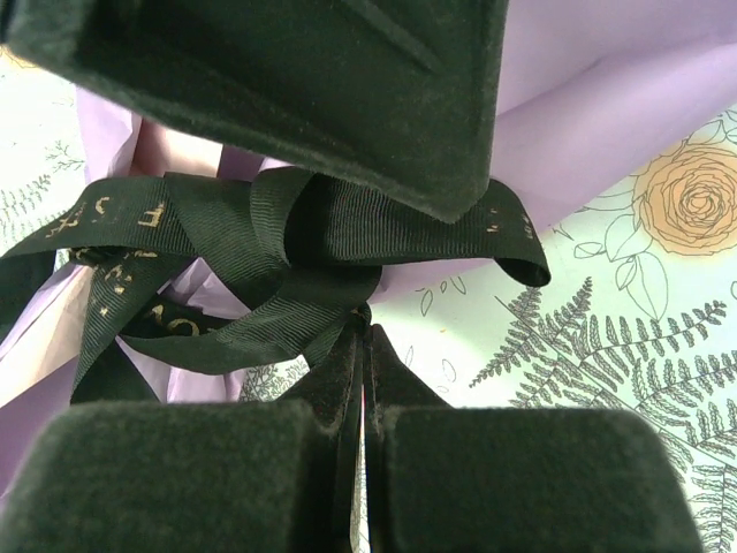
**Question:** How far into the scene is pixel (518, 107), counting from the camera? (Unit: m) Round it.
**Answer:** 0.14

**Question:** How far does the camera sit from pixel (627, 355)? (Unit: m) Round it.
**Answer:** 0.17

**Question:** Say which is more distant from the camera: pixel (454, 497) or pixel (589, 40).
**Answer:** pixel (589, 40)

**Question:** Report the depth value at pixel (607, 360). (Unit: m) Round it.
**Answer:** 0.17

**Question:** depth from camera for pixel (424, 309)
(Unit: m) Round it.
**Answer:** 0.18

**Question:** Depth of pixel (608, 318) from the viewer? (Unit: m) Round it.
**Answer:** 0.17

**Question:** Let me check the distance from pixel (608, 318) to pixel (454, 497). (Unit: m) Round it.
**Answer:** 0.16

